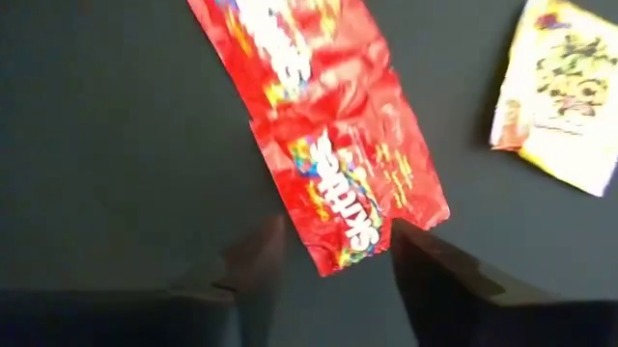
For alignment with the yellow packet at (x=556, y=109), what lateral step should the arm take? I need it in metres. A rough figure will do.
Right: 0.11 m.
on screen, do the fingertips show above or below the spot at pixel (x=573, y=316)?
Above.
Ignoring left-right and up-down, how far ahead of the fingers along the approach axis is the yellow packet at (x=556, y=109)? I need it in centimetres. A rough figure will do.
Roughly 6 cm.
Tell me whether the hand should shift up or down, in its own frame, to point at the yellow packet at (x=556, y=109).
Up.
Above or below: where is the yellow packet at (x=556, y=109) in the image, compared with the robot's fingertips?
Above.
